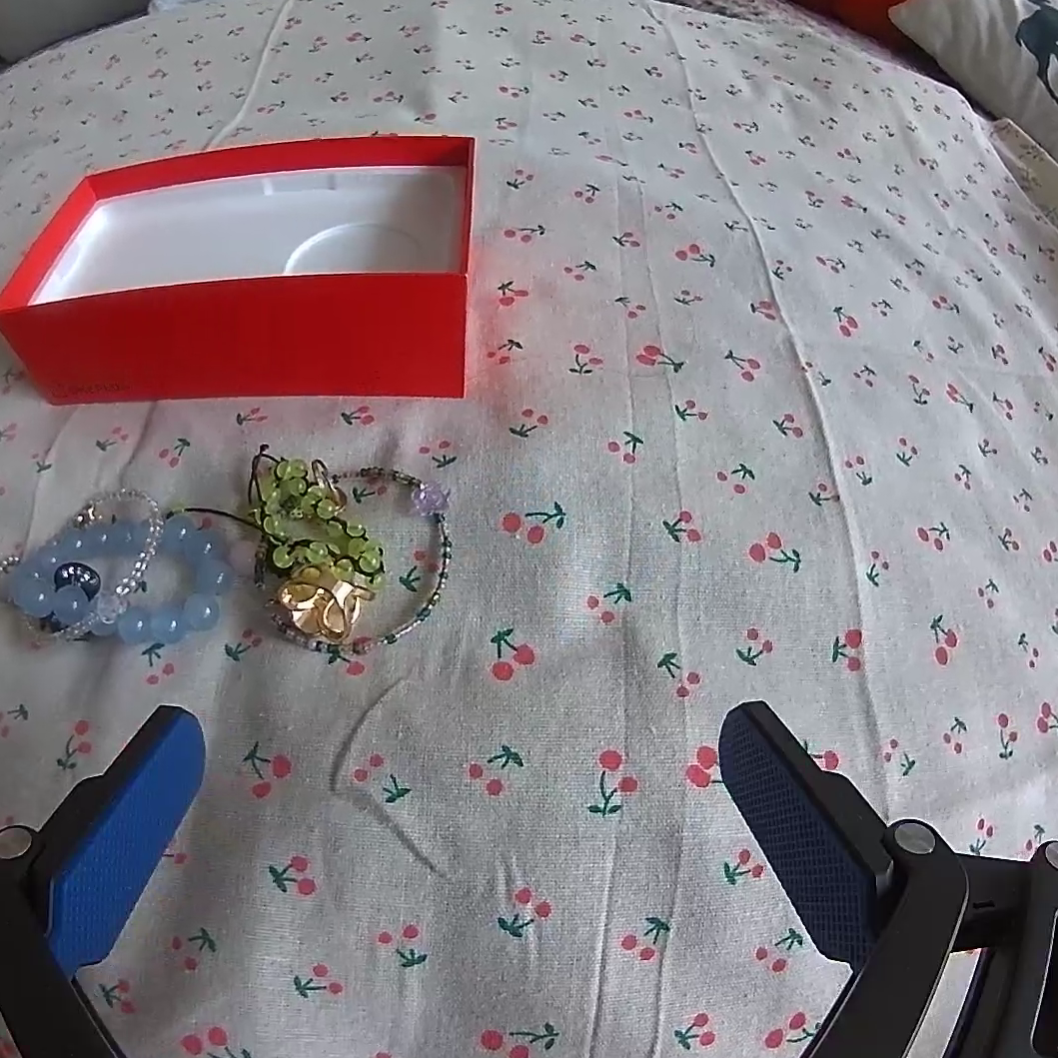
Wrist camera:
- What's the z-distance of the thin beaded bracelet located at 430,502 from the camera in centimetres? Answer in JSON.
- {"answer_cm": 19.0}
